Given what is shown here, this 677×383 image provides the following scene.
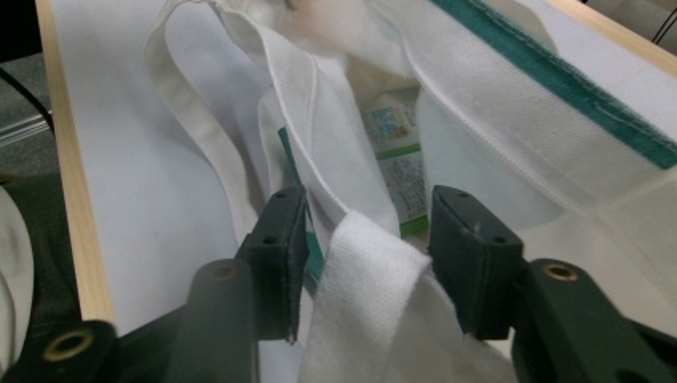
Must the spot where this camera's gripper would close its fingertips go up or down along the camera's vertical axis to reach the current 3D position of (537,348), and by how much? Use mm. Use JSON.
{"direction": "down", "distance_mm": 22}

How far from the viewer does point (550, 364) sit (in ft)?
0.201

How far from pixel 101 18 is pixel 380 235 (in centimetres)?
45.1

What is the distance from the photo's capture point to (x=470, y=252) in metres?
0.075

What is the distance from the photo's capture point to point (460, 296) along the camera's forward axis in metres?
0.080

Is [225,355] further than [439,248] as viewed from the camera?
No

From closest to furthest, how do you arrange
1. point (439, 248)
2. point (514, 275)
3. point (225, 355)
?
point (225, 355) < point (514, 275) < point (439, 248)

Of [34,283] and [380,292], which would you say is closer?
[380,292]

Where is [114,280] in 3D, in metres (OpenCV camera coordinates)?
(-0.146, 0.058, 0.224)

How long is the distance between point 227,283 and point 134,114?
0.977 feet

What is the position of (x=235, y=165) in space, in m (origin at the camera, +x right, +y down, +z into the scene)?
(-0.076, -0.019, 0.257)

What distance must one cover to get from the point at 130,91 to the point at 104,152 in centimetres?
7.0

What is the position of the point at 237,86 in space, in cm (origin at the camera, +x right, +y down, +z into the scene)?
(-9.2, -9.5, 31.7)

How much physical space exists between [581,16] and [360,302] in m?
0.454

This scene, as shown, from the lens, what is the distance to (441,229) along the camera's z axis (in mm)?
90

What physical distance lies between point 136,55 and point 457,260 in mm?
381

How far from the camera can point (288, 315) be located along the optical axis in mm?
75

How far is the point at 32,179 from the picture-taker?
387 mm

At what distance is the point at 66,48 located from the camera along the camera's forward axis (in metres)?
0.355

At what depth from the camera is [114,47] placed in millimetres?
353

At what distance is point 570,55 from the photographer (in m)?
0.342

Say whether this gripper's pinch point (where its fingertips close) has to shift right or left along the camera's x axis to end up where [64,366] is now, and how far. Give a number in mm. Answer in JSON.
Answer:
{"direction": "left", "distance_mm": 48}

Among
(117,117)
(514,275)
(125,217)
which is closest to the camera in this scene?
(514,275)

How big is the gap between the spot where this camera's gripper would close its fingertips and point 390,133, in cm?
15.0

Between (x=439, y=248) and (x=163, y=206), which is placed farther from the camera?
(x=163, y=206)

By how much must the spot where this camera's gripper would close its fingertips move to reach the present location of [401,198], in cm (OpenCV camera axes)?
(3.1, -0.2, 10.5)

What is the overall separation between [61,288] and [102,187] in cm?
14.5
